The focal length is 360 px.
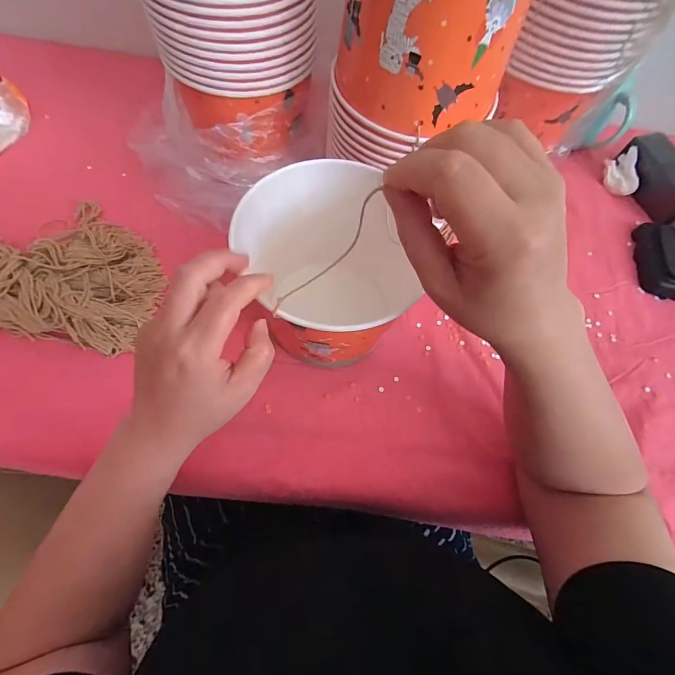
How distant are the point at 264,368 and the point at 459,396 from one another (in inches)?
8.76

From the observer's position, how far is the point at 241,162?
0.41 m

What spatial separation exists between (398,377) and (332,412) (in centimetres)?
7.9

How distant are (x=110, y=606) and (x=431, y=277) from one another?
322mm

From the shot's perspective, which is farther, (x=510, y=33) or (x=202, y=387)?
(x=510, y=33)

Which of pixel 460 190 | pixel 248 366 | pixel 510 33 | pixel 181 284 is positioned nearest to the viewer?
pixel 460 190

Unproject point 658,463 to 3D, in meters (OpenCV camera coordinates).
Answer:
(0.319, 0.126, 0.354)

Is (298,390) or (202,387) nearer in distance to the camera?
(202,387)

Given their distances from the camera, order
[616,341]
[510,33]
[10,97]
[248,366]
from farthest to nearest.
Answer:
[10,97] > [616,341] > [510,33] > [248,366]

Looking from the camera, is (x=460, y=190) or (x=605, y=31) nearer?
(x=460, y=190)

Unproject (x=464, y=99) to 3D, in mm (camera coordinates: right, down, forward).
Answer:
(104, -194, 292)

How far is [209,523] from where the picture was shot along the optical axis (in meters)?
0.47

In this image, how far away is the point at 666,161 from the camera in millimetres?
472

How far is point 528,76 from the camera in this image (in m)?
0.38

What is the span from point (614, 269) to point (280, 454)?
1.527ft

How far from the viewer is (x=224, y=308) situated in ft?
0.70

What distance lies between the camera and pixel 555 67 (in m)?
0.37

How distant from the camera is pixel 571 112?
1.364 ft

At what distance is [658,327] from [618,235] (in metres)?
0.14

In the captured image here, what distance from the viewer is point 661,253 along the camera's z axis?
1.462 ft

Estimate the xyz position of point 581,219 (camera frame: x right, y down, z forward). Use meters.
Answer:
(0.334, -0.161, 0.489)

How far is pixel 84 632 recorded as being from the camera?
246mm

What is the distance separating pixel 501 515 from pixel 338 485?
156 millimetres
